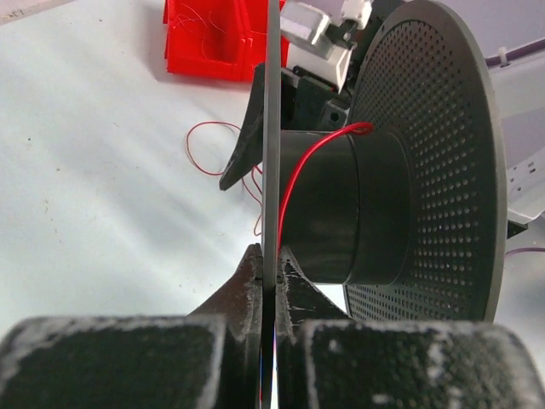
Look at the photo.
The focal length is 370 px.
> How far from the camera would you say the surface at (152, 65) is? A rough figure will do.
approx. 609 mm
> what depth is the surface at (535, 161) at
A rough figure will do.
approx. 449 mm
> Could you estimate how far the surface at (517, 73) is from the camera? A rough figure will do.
approx. 336 mm
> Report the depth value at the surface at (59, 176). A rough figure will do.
approx. 467 mm
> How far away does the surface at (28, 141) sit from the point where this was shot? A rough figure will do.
approx. 476 mm
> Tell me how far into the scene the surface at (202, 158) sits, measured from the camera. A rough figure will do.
approx. 553 mm
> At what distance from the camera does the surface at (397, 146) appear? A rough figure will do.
approx. 165 mm
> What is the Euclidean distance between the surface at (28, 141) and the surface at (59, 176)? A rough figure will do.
approx. 65 mm
